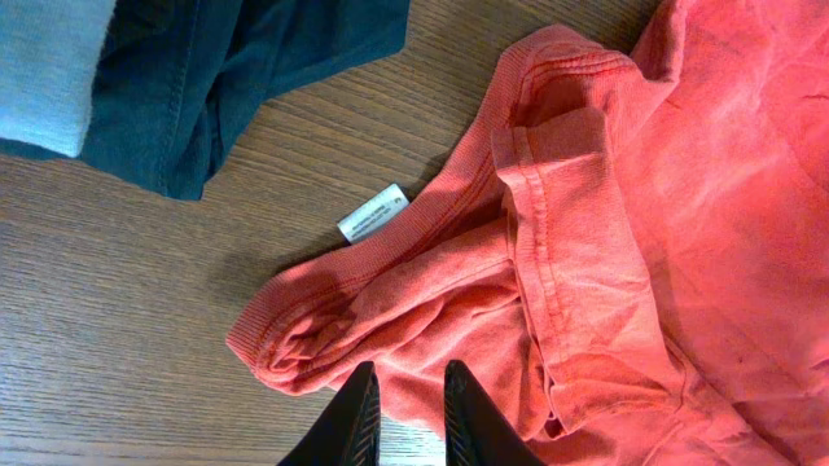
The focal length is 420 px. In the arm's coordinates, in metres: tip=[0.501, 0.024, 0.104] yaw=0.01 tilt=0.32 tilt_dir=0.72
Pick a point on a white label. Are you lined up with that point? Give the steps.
White label: pixel (373, 212)
Spot straight below the gripper: (359, 251)
Gap right in the picture ≈ 0.007 m
Gap up in the picture ≈ 0.017 m
Picture right, in the arm's axes = (cos(yaw), sin(yaw)) = (cos(0.01), sin(0.01)) = (1.000, 0.010)
Picture up, in the arm's axes = (-sin(yaw), cos(yaw)) = (-0.010, 1.000)
Move = gap right × picture right + gap up × picture up = 0.007 × (1.000, 0.010) + 0.017 × (-0.010, 1.000) = (0.007, 0.017) m
Target = tip + move = (0.501, 0.024) + (0.007, 0.017) = (0.508, 0.041) m
Length of the move = √(0.007² + 0.017²) = 0.018 m
Lined up (within 0.02 m)? 0.018 < 0.02, so yes
